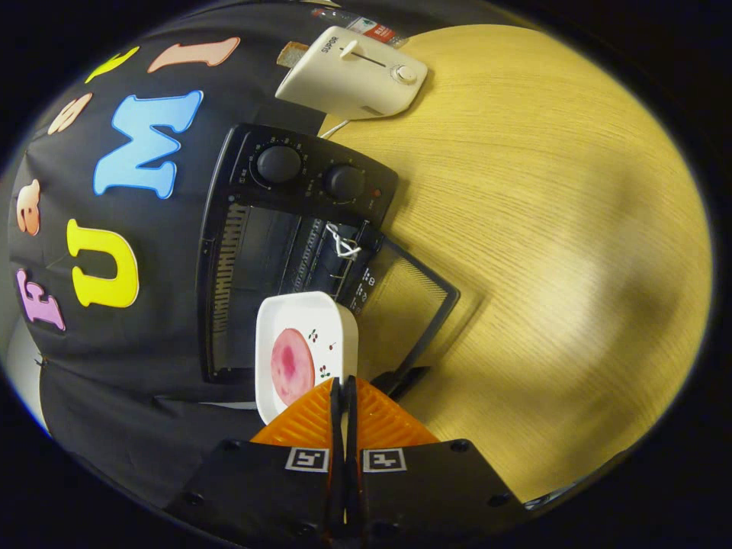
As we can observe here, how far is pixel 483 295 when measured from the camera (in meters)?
0.172

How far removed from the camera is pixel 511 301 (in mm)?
154

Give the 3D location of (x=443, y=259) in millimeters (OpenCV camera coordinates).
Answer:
(66, -15, 203)

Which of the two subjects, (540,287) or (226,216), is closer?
(540,287)

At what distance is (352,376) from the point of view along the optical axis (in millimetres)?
135

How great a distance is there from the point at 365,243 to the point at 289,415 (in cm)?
18.2

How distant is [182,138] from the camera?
38.5cm

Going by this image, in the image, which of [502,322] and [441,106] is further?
[441,106]

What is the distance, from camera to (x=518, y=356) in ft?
0.463

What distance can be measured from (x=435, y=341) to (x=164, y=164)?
0.712m

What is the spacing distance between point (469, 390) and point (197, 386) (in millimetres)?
975

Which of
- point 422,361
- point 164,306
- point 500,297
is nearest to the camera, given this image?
point 500,297

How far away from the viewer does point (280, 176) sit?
17.6 cm

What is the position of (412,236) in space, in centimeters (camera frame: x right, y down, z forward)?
(4.5, -4.2, 23.3)

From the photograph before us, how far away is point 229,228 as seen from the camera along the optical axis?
19.0 cm

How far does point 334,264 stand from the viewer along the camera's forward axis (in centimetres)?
24.9

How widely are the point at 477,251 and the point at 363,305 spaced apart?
13.5 centimetres

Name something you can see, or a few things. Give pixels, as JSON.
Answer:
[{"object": "open door", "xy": [409, 305]}, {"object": "oven", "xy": [284, 244]}, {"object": "plate", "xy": [322, 319]}]
